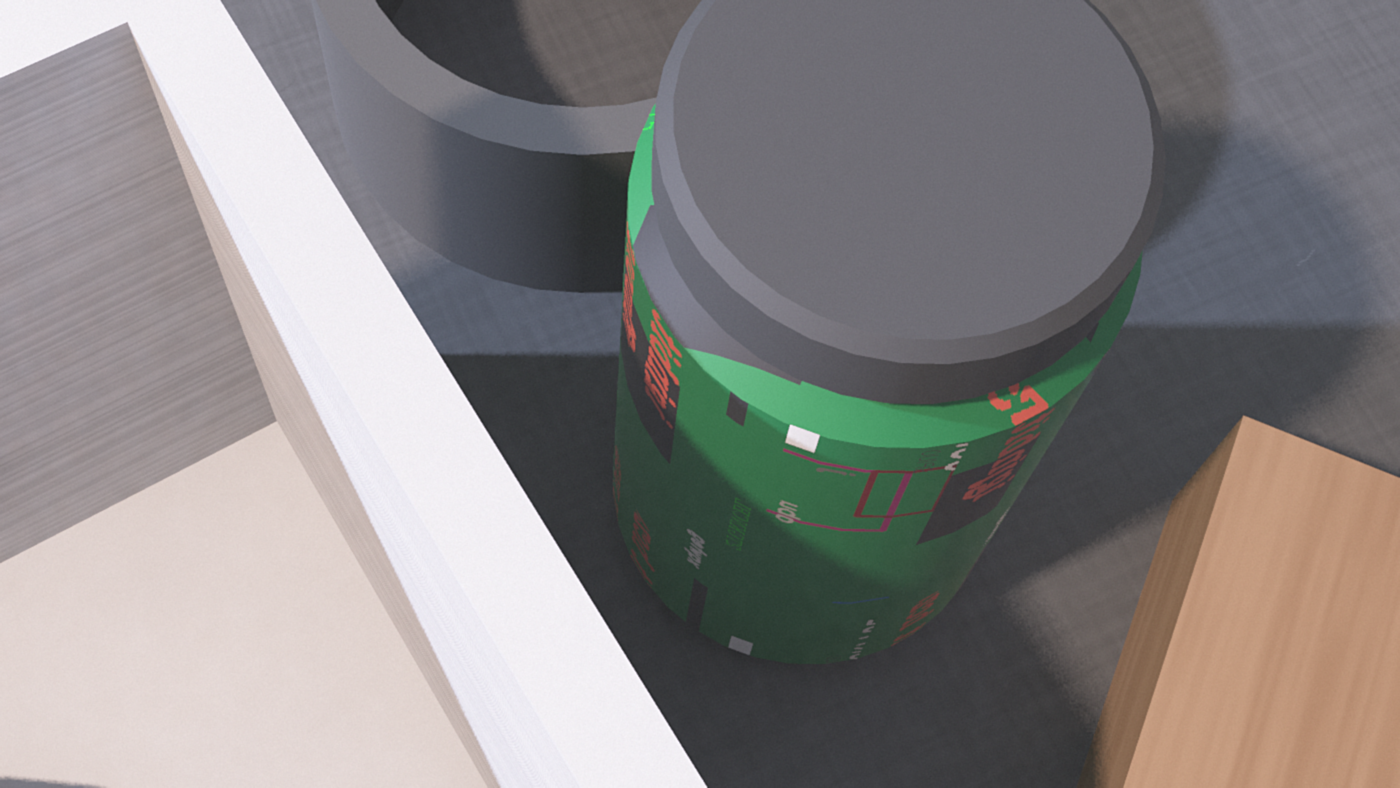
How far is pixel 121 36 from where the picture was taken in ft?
0.696

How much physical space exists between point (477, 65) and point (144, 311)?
0.109 m

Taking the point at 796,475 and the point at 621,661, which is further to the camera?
the point at 796,475

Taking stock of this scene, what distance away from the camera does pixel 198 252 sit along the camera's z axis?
0.851 feet

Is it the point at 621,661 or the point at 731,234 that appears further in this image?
the point at 731,234

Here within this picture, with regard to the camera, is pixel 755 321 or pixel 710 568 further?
pixel 710 568

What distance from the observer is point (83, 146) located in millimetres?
225

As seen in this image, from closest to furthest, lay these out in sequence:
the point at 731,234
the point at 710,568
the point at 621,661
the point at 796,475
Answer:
the point at 621,661, the point at 731,234, the point at 796,475, the point at 710,568

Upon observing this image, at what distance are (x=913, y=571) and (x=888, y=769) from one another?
5.3 cm

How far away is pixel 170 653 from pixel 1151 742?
0.510ft

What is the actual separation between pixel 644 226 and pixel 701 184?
2.0 centimetres

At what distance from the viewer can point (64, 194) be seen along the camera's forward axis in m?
0.231

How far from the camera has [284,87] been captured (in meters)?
0.348

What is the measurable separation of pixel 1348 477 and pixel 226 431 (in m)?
0.182

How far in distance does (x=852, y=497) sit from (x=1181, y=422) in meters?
0.120

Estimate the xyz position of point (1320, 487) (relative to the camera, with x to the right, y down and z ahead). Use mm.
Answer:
(97, 15, 287)

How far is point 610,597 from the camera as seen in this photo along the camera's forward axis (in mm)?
312

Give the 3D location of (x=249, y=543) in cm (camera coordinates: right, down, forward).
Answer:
(-7.5, 2.5, 30.8)

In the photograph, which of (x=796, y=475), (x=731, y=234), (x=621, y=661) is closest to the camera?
(x=621, y=661)

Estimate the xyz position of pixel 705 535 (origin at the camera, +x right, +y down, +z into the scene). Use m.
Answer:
(0.001, 0.020, 0.264)

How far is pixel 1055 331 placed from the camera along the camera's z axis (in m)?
0.204

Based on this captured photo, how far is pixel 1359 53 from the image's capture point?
1.204 feet

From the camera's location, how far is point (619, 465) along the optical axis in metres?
0.291
